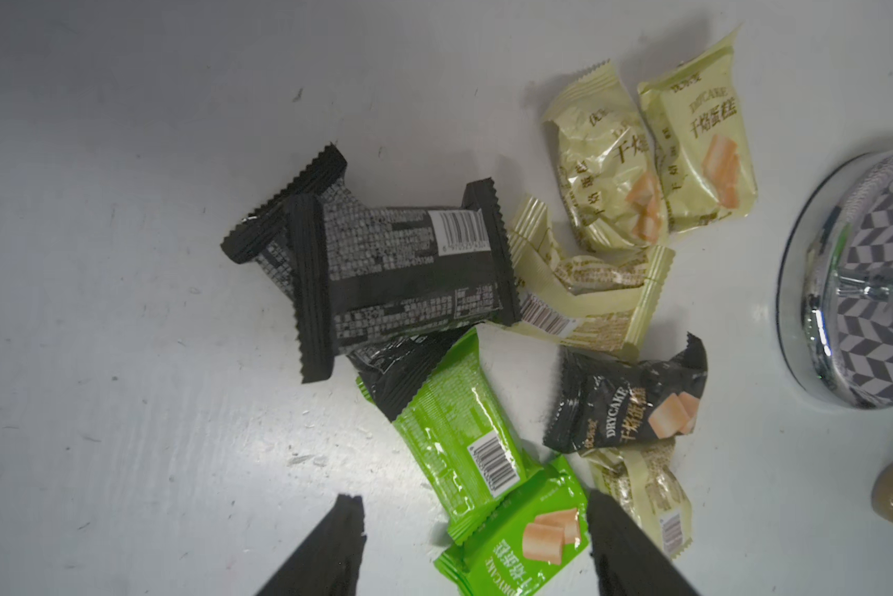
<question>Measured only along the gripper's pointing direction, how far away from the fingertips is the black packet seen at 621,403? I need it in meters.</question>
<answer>Approximately 0.072 m.</answer>
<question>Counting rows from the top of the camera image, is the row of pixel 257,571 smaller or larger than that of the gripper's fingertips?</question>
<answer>Larger.</answer>
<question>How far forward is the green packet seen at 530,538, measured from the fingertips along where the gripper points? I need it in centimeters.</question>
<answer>Approximately 4.7 cm.</answer>
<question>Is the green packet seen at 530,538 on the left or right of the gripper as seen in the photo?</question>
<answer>Right.</answer>
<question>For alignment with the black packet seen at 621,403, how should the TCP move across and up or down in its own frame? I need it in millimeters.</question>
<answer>86 mm to the right / 35 mm down.</answer>
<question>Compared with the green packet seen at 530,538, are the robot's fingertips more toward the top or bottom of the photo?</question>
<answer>Top.</answer>
